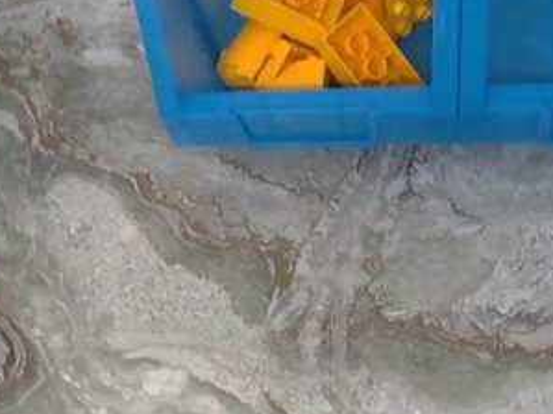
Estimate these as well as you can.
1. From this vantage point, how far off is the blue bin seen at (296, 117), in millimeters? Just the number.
374
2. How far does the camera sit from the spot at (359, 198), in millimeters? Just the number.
400
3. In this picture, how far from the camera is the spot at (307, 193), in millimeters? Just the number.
408
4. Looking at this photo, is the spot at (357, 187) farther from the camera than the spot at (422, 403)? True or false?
True.
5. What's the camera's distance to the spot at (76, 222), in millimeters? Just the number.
428
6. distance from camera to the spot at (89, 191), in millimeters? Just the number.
436
